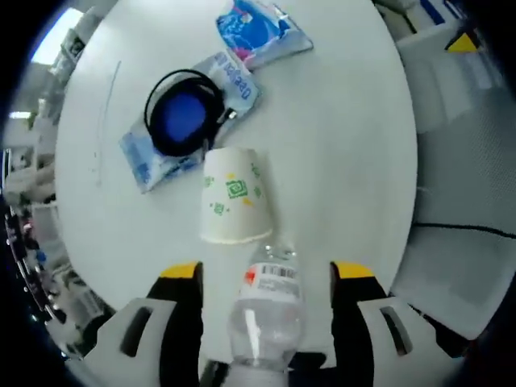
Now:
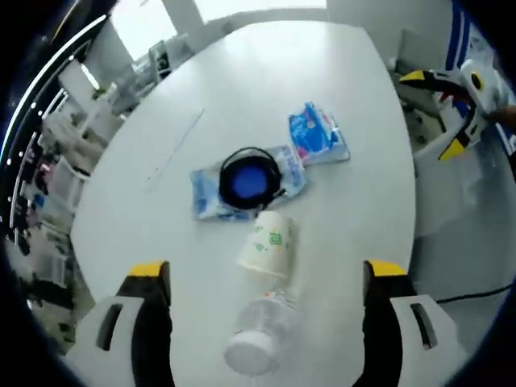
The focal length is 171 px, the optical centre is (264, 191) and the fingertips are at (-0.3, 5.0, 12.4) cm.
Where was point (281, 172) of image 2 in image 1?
[221, 87]
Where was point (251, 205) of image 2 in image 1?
[196, 146]
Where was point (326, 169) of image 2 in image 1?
[282, 67]
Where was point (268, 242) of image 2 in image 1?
[228, 196]
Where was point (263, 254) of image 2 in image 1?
[226, 218]
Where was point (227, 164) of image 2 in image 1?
[152, 108]
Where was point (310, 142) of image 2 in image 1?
[250, 38]
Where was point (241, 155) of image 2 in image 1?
[164, 87]
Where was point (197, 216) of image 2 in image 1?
[144, 188]
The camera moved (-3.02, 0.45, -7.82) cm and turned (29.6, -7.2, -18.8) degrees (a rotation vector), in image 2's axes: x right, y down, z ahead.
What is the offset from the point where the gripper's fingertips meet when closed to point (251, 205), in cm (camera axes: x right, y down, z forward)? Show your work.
Match in image 1: (196, 146)
Lens distortion: too large to triangulate
Depth by eye ≈ 27.8 cm
Right of the camera = (x - centre x) · depth / focal length = (251 - 264) · 27.8 / 171 = -2.1 cm
Down from the camera = (y - centre y) · depth / focal length = (205 - 191) · 27.8 / 171 = 2.3 cm
Offset = (right, down, depth) - fingertips = (-2.1, 2.3, 27.8) - (-0.3, 5.0, 12.4) = (-1.8, -2.7, 15.4) cm
Between the fingers? no
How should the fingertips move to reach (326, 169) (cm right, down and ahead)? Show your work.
Match in image 1: (282, 67)
Lens distortion: too large to triangulate
Depth by eye ≈ 29.5 cm
Right of the camera ≈ 11.3 cm
Down from the camera ≈ -4.0 cm
Offset = (right, down, depth) - fingertips = (11.3, -4.0, 29.5) - (-0.3, 5.0, 12.4) = (11.6, -9.0, 17.1) cm
Between the fingers? no
